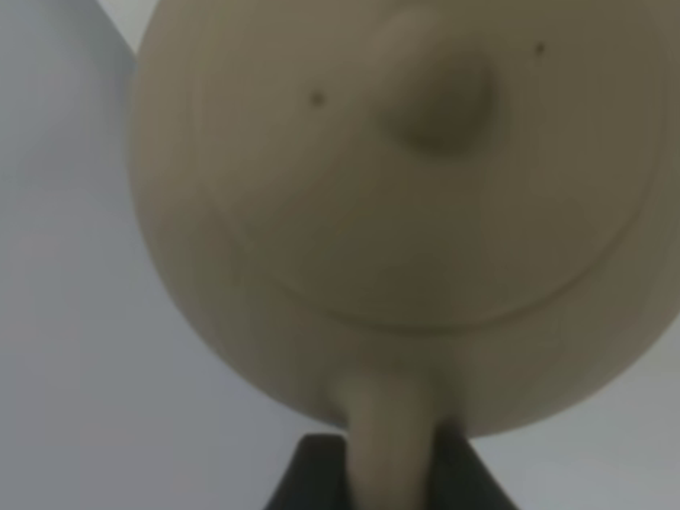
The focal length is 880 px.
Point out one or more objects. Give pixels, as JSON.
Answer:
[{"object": "brown teapot", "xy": [430, 151]}]

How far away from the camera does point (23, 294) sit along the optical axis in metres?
0.285

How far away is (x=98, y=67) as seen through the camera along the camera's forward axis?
280 millimetres

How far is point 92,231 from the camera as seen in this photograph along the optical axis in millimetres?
288

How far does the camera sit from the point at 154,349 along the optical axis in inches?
11.80

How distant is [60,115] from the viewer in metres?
0.280

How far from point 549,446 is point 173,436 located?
0.414 feet

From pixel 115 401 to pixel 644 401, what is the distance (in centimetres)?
16.9

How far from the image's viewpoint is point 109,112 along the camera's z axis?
283mm

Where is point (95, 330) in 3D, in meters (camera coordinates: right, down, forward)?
(-0.080, 0.025, 0.293)

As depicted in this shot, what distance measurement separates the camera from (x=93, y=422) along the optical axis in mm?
298

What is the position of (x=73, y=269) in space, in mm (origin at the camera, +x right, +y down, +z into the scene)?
(-86, 5, 288)

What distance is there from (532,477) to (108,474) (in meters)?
0.141

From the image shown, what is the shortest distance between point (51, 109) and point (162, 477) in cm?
12.9

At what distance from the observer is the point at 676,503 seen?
26.9cm
